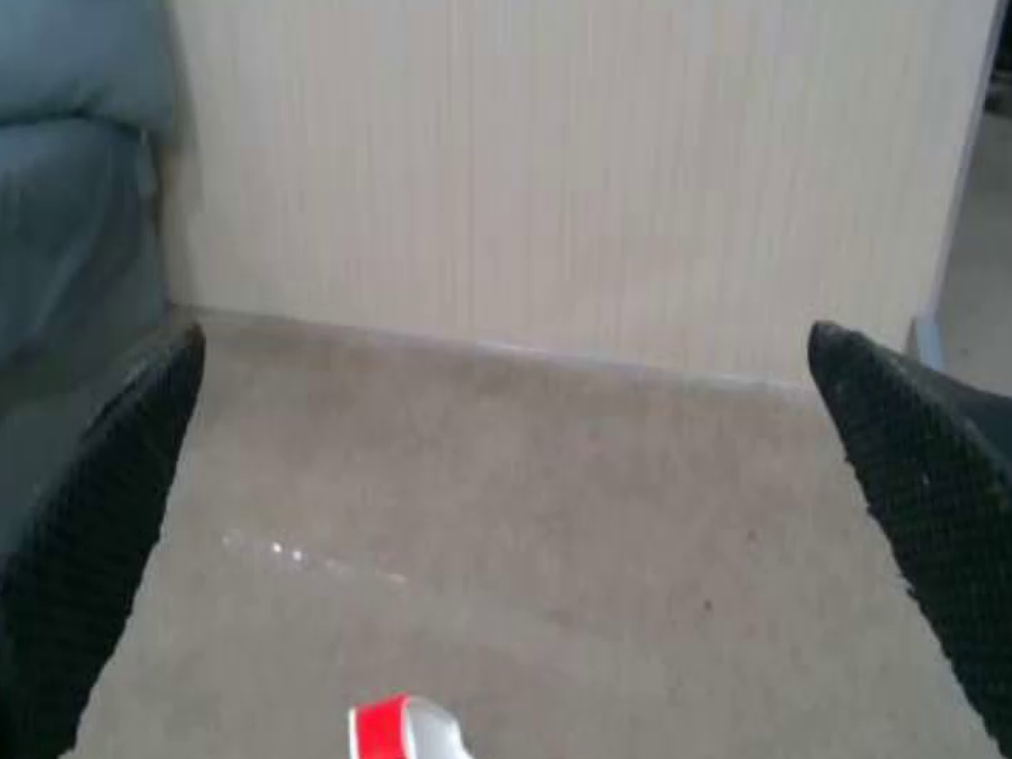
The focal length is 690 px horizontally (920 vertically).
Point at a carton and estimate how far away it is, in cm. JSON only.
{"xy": [408, 742], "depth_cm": 58.4}
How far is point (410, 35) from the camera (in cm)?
100.6
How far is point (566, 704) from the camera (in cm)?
64.4
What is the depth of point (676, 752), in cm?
60.4
